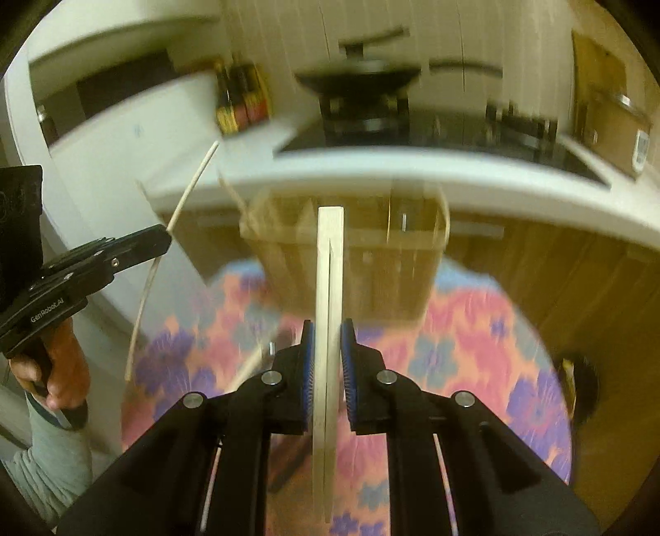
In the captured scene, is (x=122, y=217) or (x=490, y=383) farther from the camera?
(x=122, y=217)

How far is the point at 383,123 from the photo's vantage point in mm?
495

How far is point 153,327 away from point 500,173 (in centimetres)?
83.2

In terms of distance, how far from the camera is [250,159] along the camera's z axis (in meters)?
0.483

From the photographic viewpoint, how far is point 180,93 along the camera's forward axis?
51.6 centimetres

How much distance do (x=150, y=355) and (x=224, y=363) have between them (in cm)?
15.0

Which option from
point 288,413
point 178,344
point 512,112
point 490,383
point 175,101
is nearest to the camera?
point 288,413

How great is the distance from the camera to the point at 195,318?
352 millimetres

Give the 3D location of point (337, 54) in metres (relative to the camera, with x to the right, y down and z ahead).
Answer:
(0.029, -0.725, 0.630)

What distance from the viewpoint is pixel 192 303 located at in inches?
14.68

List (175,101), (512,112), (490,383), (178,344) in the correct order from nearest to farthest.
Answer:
(490,383)
(178,344)
(512,112)
(175,101)

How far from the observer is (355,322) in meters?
0.301

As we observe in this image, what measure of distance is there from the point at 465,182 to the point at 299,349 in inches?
12.95

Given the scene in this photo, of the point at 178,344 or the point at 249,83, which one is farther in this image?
the point at 249,83

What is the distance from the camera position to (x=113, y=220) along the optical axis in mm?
422

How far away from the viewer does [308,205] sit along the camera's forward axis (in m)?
0.267

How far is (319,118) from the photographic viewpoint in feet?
2.057

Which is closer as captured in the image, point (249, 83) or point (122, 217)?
point (122, 217)

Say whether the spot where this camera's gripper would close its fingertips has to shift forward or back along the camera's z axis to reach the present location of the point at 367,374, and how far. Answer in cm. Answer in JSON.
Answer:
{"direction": "back", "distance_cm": 4.7}

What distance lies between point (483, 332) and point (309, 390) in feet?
0.893

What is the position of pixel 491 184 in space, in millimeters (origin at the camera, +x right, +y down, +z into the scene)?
(230, -119, 292)

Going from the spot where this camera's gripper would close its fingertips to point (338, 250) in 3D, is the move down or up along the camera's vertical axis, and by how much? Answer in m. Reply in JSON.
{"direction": "up", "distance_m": 0.046}

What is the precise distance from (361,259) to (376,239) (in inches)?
1.02

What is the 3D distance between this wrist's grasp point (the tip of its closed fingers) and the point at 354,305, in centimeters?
14.5

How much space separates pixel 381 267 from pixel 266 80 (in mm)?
928

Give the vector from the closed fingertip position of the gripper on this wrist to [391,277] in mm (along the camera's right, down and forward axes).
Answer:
(55, -28, 94)

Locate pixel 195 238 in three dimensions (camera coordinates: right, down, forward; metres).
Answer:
(-0.346, -0.079, 0.589)
